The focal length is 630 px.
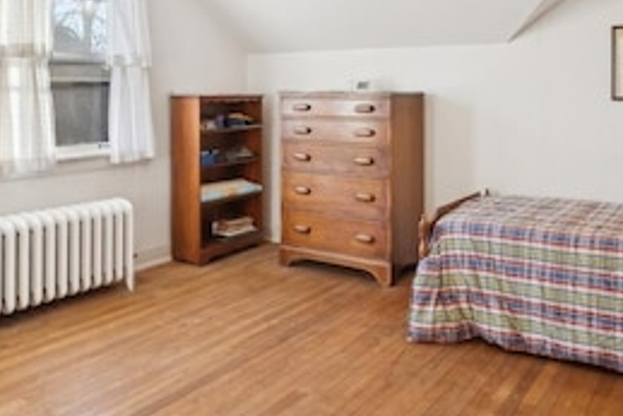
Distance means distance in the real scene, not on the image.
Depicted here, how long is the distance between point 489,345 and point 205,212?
245cm

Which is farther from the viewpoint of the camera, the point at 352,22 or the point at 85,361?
the point at 352,22

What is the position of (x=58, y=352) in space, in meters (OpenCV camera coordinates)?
(-1.21, 0.66, 3.23)

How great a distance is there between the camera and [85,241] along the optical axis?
12.5 feet

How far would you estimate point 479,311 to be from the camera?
3.24 meters

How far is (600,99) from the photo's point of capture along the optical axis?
3846 mm

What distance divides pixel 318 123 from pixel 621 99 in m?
1.93

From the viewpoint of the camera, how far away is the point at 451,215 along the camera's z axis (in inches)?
138

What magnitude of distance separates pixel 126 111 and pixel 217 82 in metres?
0.99

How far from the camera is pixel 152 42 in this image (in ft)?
14.5

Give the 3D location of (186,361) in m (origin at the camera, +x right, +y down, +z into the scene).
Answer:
(-0.58, 0.68, 3.10)

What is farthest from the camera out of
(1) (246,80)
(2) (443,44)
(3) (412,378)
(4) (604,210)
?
(1) (246,80)

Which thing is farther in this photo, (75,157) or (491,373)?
(75,157)

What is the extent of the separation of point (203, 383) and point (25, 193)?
1708 millimetres

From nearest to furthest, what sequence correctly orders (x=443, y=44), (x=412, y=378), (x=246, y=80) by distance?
(x=412, y=378) < (x=443, y=44) < (x=246, y=80)

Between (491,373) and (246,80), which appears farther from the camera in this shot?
(246,80)

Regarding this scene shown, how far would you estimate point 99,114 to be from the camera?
14.0 ft

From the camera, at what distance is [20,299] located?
11.7 feet

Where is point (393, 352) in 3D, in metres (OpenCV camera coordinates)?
(0.40, 0.66, 3.20)

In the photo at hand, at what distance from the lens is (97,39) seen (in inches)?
161

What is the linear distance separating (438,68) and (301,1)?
3.60 ft

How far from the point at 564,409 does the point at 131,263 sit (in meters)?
2.62

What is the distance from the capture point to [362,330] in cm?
347
